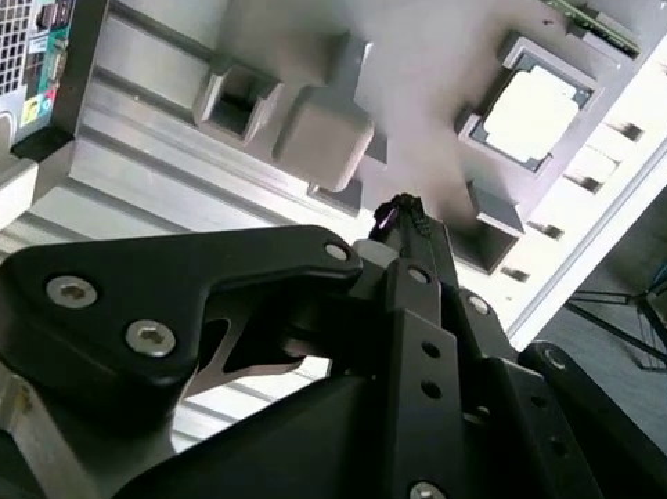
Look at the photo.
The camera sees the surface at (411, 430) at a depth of 0.074 meters.
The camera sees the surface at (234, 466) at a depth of 0.066 meters.
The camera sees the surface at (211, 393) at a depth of 0.464 meters.
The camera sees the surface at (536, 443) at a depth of 0.080 meters.
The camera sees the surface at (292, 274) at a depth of 0.104 meters.
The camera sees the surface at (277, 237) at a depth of 0.112 meters.
